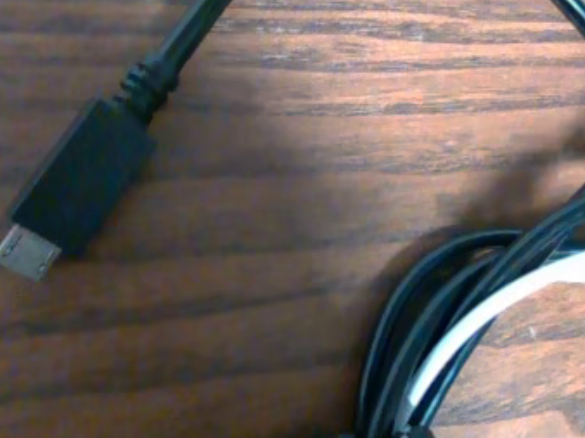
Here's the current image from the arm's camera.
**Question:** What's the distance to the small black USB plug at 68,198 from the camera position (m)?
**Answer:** Around 0.084 meters.

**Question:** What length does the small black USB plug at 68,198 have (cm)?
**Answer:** Around 3.0 centimeters.

